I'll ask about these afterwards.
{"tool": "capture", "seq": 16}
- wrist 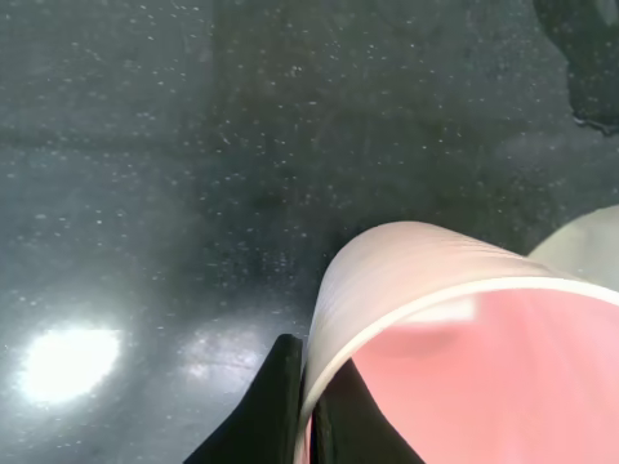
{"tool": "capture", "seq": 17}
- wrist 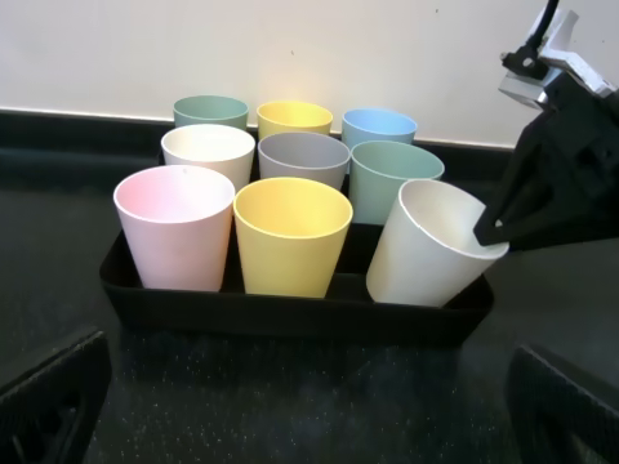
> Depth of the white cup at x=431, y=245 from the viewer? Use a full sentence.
The white cup at x=431, y=245 sits 25.0 centimeters from the camera.
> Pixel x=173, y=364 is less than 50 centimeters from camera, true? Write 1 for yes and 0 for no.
1
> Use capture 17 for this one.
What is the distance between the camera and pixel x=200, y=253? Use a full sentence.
Pixel x=200, y=253 lies at roughly 26.2 centimeters from the camera.
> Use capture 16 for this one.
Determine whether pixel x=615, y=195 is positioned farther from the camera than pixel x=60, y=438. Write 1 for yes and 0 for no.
1
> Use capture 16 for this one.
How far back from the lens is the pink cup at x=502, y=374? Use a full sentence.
The estimated depth of the pink cup at x=502, y=374 from the camera is 13.1 centimeters.
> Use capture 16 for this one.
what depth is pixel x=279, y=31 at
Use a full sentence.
The distance between the camera and pixel x=279, y=31 comes out to 14.0 centimeters.
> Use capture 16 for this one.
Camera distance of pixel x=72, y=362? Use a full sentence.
The distance between the lens and pixel x=72, y=362 is 13.6 centimeters.
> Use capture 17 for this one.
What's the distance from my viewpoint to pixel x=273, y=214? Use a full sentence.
Pixel x=273, y=214 lies at roughly 29.3 centimeters from the camera.
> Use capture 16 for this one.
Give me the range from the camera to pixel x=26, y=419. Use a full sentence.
Pixel x=26, y=419 appears at a camera distance of 13.5 centimeters.
